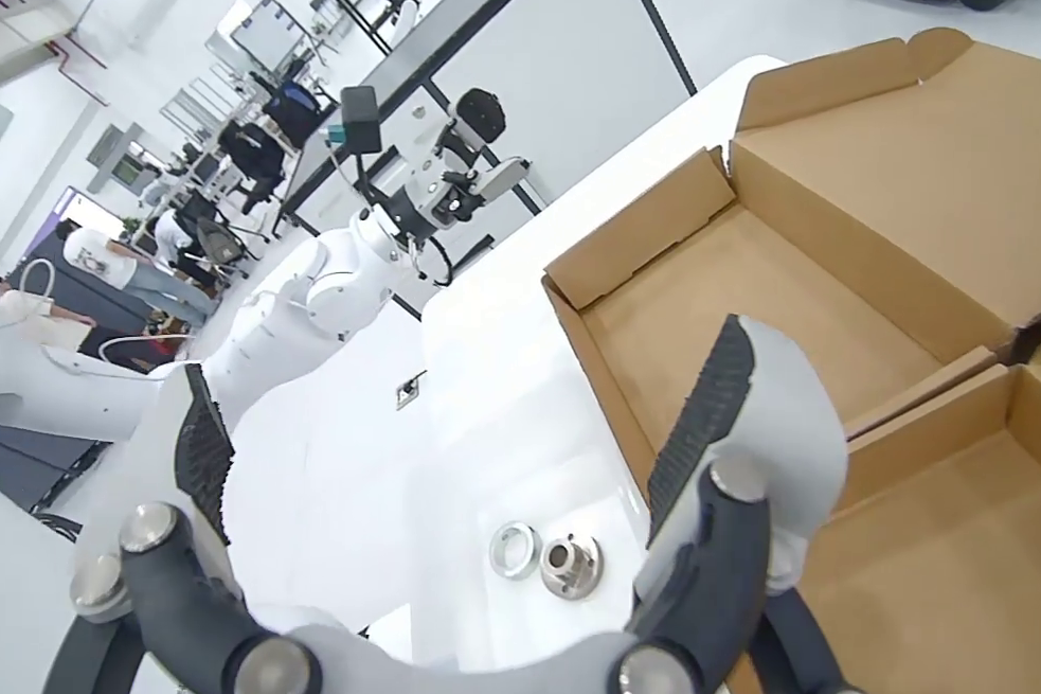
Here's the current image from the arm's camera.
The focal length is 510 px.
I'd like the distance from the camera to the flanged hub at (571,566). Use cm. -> 39.7 cm
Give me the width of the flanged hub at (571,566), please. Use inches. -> 2.0 in
